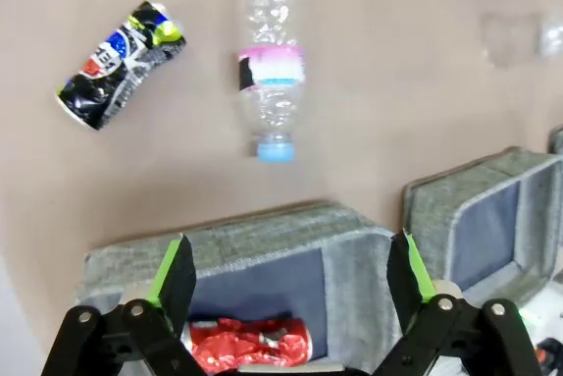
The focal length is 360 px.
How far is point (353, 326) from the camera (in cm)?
37.7
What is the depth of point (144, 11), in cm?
25.1
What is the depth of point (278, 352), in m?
0.315
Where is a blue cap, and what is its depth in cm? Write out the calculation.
Pixel: (270, 151)
Edge pixels: (257, 152), (293, 152)
Apparent span = 293 - 257 = 36 px
True span ≈ 3.1 cm
Depth = focal length · true span / apparent span = 360 · 3.1 / 36 = 31.0 cm
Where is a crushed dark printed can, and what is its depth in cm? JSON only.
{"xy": [147, 39], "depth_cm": 25.9}
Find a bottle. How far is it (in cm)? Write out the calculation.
Pixel: (270, 56)
Edge pixels: (239, 65), (302, 63)
Apparent span = √((302 - 239)² + (65 - 63)²) = 63 px
True span ≈ 5.2 cm
Depth = focal length · true span / apparent span = 360 · 5.2 / 63 = 29.7 cm
